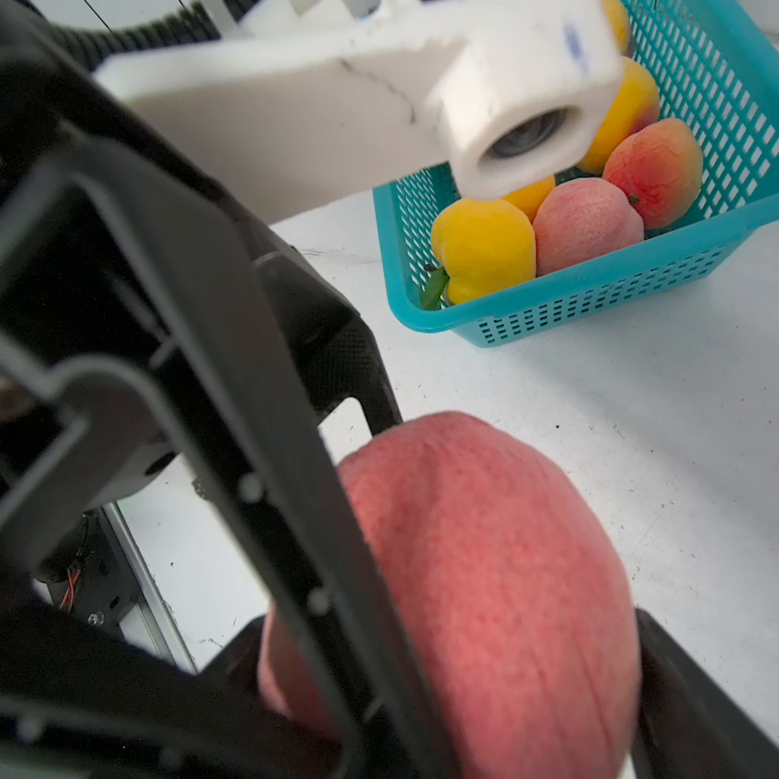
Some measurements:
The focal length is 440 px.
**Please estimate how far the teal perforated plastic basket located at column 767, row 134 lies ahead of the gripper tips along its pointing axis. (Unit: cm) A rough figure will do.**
About 24 cm

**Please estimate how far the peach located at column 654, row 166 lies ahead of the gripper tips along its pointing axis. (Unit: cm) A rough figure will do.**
About 27 cm

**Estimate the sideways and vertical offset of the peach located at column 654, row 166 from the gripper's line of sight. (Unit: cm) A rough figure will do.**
14 cm to the right, 8 cm up

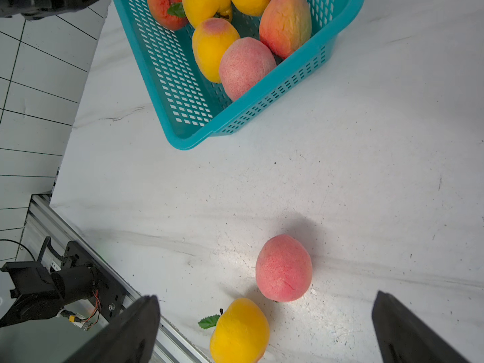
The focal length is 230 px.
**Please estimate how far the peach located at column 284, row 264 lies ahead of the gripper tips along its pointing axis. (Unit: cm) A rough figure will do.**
About 13 cm

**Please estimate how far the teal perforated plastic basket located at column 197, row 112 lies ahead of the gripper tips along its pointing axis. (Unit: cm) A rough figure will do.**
About 29 cm

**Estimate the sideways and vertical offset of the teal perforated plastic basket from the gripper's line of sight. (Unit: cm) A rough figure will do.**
11 cm to the left, 2 cm up

